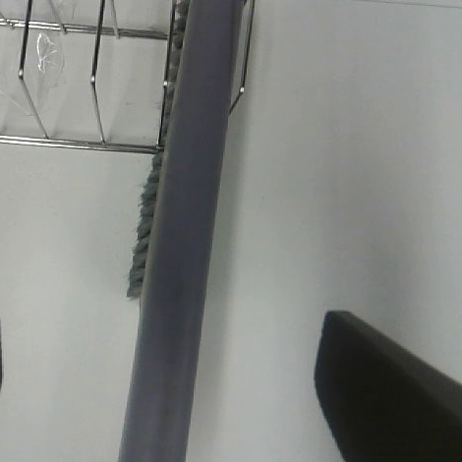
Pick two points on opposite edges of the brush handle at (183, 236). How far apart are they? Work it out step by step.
Actual size ~ 3.2 cm
Endpoints: (152, 232), (211, 240)
Apparent size = sqrt((211 - 152)**2 + (240 - 232)**2) = 60 px
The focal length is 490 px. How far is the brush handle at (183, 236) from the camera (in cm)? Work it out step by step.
Distance from the camera = focal length * actual size / apparent size = 490 * 3.2 / 60 = 26.1 cm
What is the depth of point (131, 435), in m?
0.239
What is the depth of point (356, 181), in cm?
35.6
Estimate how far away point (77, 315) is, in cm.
33.8
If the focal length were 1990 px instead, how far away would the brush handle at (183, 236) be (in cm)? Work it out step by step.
Distance from the camera = focal length * actual size / apparent size = 1990 * 3.2 / 60 = 106.1 cm
